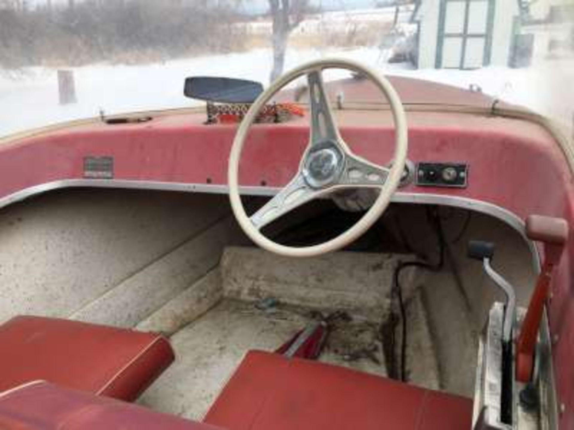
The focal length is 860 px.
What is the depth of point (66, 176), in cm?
206.0
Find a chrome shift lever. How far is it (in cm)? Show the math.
Pixel: (500, 281)
Edge pixels: (477, 240), (511, 339)
Size in pixels = √((511 − 477)² + (339 − 240)²) = 105 px
Actual size ≈ 17.9 cm
Depth = focal length × actual size ÷ size in pixels = 860 × 17.9 ÷ 105 = 146.6 cm
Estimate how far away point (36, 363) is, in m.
1.747
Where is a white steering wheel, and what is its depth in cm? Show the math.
Pixel: (320, 163)
Edge pixels: (265, 249), (379, 75)
Size in pixels = √((379 − 265)² + (249 − 75)²) = 208 px
Actual size ≈ 40.9 cm
Depth = focal length × actual size ÷ size in pixels = 860 × 40.9 ÷ 208 = 169.1 cm
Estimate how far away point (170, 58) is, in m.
2.068
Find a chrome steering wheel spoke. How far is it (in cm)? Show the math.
Pixel: (321, 112)
Edge pixels: (313, 70), (326, 141)
Size in pixels = √((326 − 313)² + (141 − 70)²) = 72 px
Actual size ≈ 14.4 cm
Depth = focal length × actual size ÷ size in pixels = 860 × 14.4 ÷ 72 = 172.0 cm
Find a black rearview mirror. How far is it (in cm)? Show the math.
Pixel: (222, 89)
Edge pixels: (185, 87), (262, 92)
Size in pixels = √((262 − 185)² + (92 − 87)²) = 77 px
Actual size ≈ 17.9 cm
Depth = focal length × actual size ÷ size in pixels = 860 × 17.9 ÷ 77 = 199.9 cm
